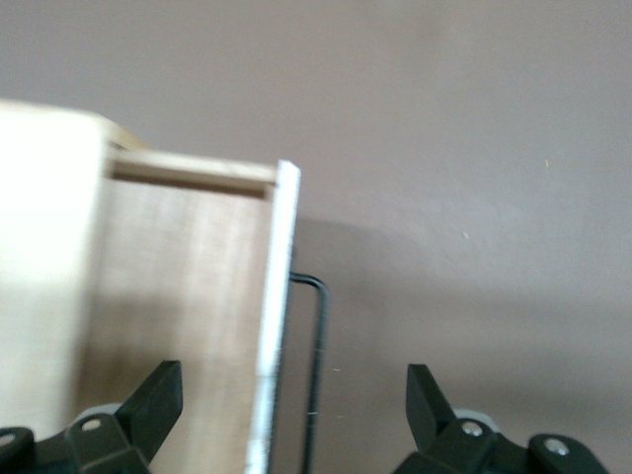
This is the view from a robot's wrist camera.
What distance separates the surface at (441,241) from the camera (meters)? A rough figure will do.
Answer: 0.45
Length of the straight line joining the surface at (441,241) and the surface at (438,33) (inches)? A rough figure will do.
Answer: 10
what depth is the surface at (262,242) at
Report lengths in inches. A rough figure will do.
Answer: 11
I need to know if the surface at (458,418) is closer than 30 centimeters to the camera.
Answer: Yes.
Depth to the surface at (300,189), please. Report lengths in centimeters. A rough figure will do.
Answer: 45
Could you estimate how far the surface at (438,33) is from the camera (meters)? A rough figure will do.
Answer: 0.47
